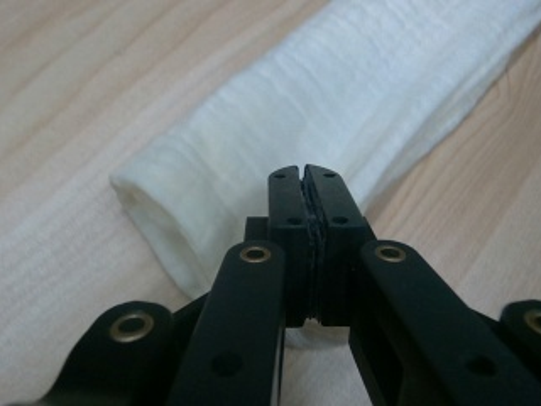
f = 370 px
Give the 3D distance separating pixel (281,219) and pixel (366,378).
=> 0.037 m
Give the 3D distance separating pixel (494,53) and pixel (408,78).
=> 0.053 m
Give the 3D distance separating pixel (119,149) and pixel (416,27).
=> 0.142 m
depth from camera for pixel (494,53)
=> 0.174 m
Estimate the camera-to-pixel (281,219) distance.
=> 0.082 m
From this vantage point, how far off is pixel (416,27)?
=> 0.169 m
